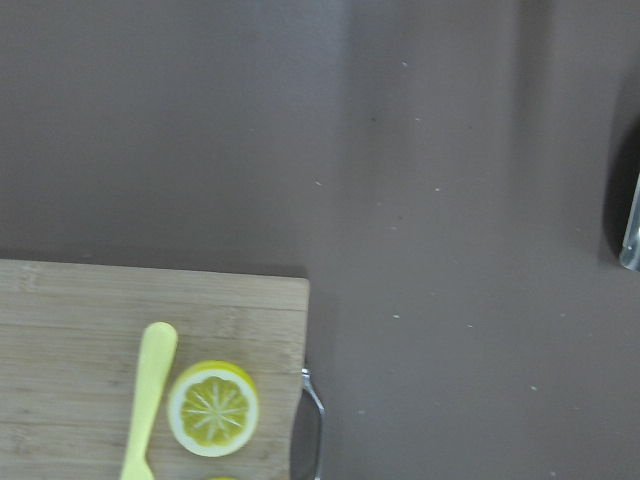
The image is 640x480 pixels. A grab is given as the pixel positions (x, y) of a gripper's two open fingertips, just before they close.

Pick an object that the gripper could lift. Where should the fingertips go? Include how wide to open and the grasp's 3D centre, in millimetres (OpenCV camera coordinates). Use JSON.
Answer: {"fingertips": [[159, 382], [271, 424]], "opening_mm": 81, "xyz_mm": [-71, 112, 314]}

